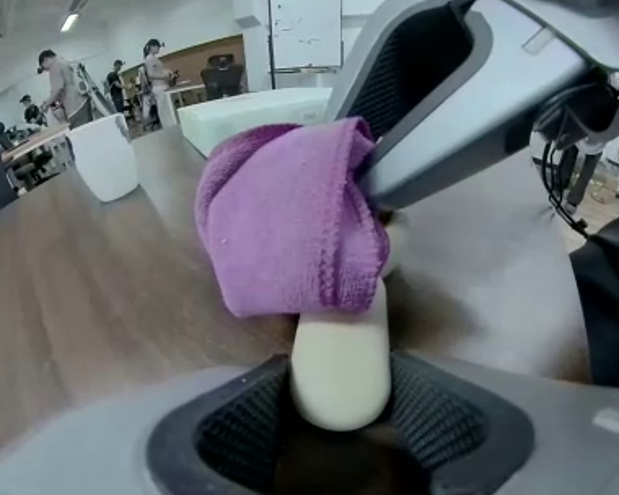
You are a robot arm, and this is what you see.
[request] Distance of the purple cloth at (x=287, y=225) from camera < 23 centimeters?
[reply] Yes.
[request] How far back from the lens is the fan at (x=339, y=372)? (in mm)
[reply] 67 millimeters.
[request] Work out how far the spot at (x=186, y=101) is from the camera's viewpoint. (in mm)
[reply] 3660 millimeters.
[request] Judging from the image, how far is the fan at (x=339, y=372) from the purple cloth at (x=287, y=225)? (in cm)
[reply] 5.8 centimeters.
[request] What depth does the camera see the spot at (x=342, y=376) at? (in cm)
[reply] 6.6 centimeters.
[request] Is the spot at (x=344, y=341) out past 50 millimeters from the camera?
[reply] Yes.
